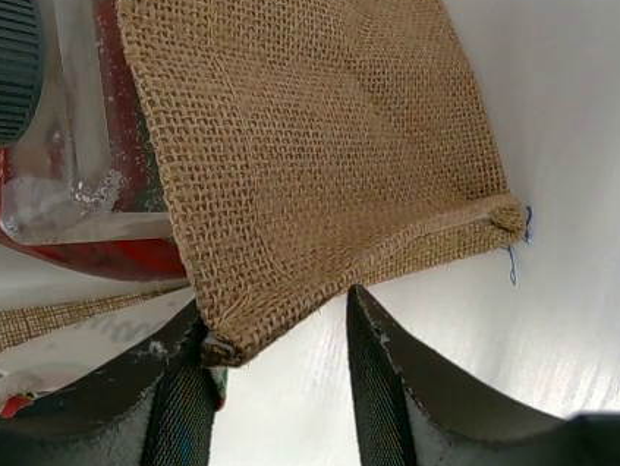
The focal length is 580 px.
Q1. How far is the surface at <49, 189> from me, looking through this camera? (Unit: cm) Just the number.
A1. 11.8

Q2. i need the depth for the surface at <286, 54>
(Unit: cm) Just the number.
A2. 14.8

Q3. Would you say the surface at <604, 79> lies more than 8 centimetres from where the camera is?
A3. Yes.

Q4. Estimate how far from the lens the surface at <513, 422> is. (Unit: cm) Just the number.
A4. 6.9

